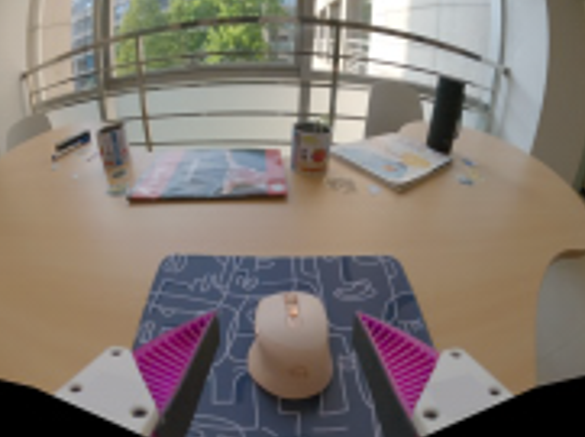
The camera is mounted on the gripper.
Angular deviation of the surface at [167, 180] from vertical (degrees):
90 degrees
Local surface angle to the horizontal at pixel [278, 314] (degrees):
9 degrees
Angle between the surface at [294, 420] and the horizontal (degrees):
1 degree
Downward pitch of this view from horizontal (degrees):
36 degrees
